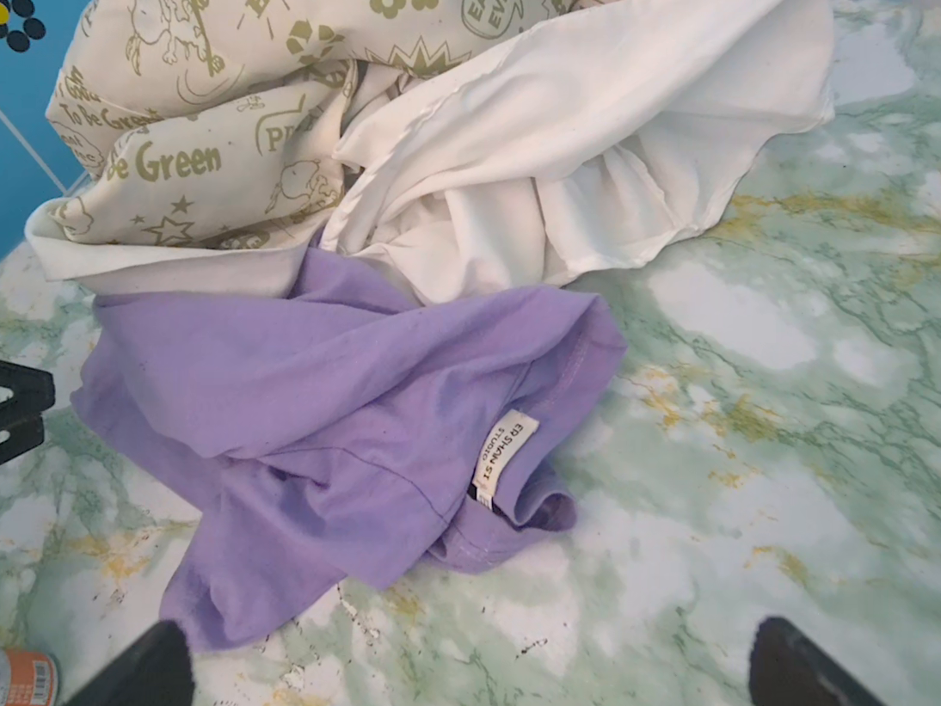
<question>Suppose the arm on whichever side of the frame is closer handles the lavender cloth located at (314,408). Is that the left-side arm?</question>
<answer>yes</answer>
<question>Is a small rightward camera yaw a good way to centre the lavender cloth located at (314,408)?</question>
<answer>no</answer>
